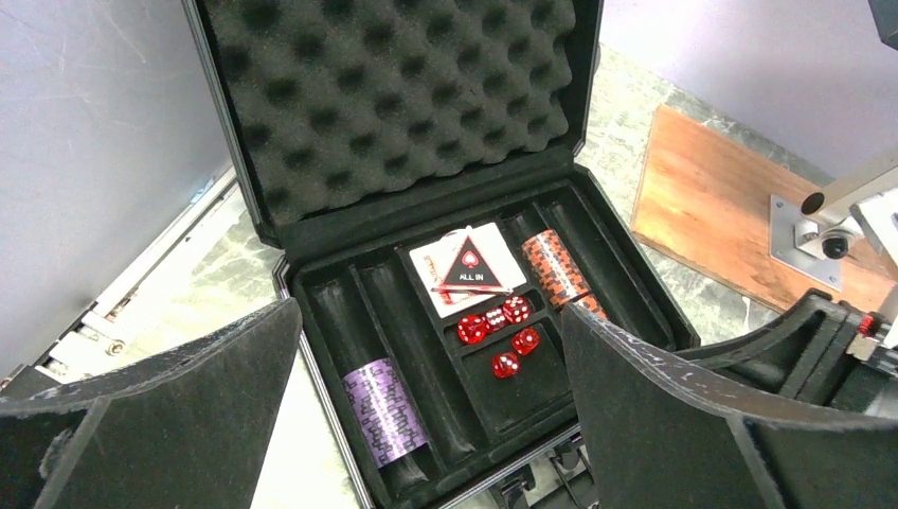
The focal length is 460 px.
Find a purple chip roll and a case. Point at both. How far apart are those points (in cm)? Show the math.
Purple chip roll: pixel (375, 391), depth: about 32.5 cm
Case: pixel (403, 105), depth: about 36.0 cm
Difference across the image: about 21.6 cm
Depth difference = 36.0 - 32.5 = 3.5 cm
Straight-line distance = sqrt(difference across the image^2 + depth difference^2) = sqrt(21.6^2 + 3.5^2) = 21.9 cm
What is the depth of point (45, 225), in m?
0.300
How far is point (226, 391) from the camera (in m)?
0.100
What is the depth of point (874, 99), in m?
0.564
